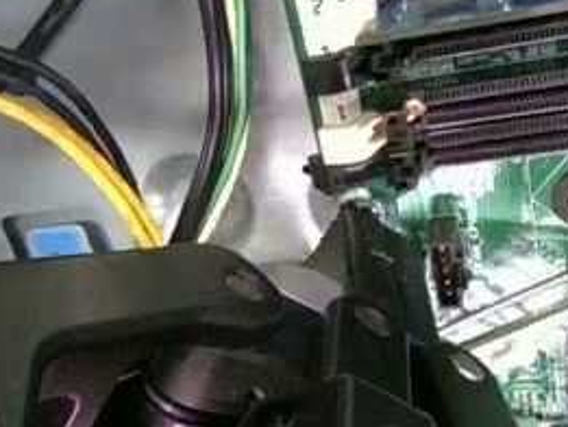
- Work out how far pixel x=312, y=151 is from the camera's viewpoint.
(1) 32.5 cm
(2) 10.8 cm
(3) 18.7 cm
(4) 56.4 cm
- 3
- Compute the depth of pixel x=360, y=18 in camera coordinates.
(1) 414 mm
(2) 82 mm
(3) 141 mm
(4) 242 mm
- 3
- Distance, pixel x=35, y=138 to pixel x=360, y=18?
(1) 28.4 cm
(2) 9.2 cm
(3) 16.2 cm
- 2
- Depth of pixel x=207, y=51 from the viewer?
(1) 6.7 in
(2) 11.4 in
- 1
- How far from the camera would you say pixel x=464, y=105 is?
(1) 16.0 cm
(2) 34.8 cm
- 1
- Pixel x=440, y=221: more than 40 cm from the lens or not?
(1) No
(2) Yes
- 1
